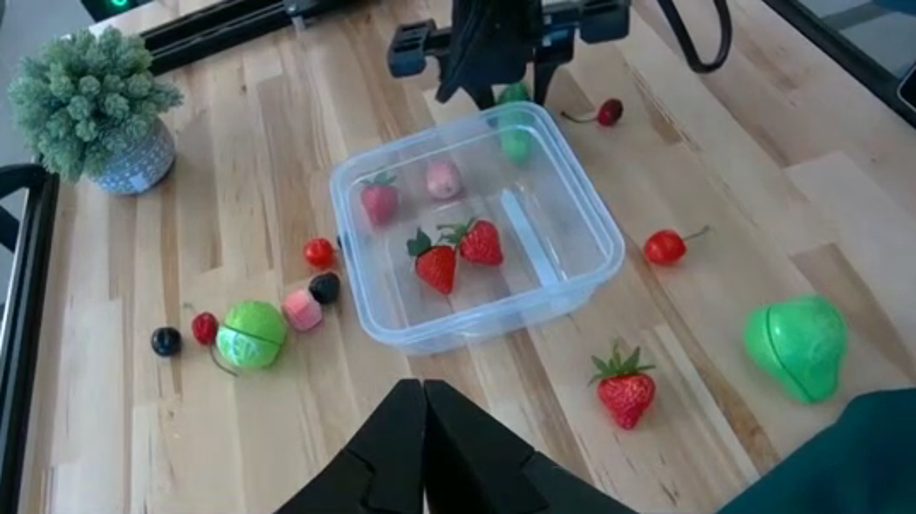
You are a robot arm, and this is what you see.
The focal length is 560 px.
[request] The strawberry near x=624, y=385: nearer than 0.1 meters to the end effector's fingertips? Yes or no?
[reply] no
